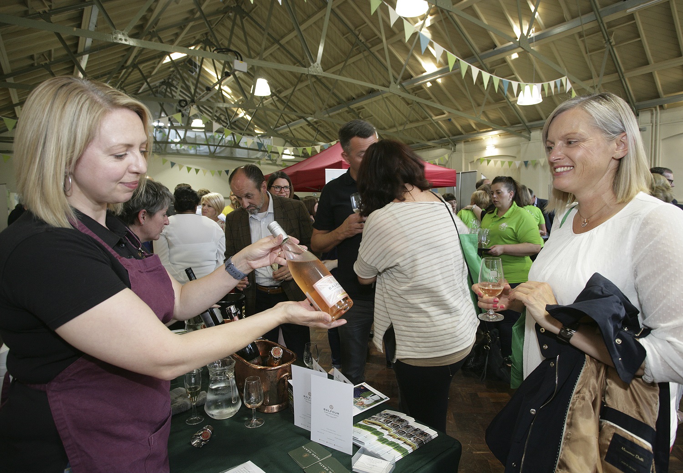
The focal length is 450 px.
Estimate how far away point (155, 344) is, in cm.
79.1
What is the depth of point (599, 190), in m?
1.12
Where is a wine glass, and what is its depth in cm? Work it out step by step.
Position in the image: (491, 284)
Edge pixels: (490, 321), (491, 257)
Apparent size = √((491 - 490)² + (321 - 257)²) = 64 px
Physical size ≈ 18.0 cm
Depth = focal length × physical size / apparent size = 450 × 18.0 / 64 = 126.6 cm
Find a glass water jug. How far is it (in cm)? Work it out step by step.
Position in the image: (222, 389)
Edge pixels: (222, 358), (222, 418)
Apparent size = 418 - 358 = 60 px
Physical size ≈ 15.9 cm
Depth = focal length × physical size / apparent size = 450 × 15.9 / 60 = 119.2 cm
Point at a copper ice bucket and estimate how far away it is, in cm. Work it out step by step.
Position in the image: (267, 376)
Edge pixels: (256, 340), (278, 410)
Apparent size = √((278 - 256)² + (410 - 340)²) = 73 px
Physical size ≈ 19.9 cm
Depth = focal length × physical size / apparent size = 450 × 19.9 / 73 = 122.7 cm
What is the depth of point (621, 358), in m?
0.92
